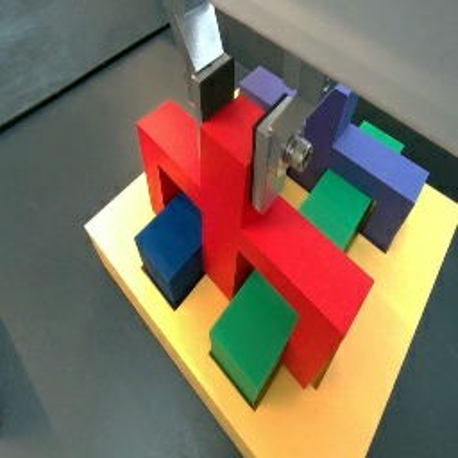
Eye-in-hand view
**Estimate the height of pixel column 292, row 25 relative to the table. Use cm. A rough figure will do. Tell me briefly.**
Pixel column 292, row 25 is 20 cm above the table.

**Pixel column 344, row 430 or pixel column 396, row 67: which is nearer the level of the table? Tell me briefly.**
Of pixel column 344, row 430 and pixel column 396, row 67, pixel column 344, row 430 is lower.

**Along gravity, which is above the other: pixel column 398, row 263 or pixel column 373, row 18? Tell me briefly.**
The one that's higher is pixel column 373, row 18.

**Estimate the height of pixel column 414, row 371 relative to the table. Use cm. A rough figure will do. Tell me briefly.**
Relative to the table, the height of pixel column 414, row 371 is 0 cm.

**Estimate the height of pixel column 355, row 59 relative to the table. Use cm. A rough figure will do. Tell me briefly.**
Pixel column 355, row 59 is 20 cm above the table.

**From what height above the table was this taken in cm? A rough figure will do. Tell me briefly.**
The camera is 24 cm above the table.

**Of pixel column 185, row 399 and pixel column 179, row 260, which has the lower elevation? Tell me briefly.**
The one that's lower is pixel column 185, row 399.

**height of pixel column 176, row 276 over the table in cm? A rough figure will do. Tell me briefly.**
Pixel column 176, row 276 is 8 cm above the table.

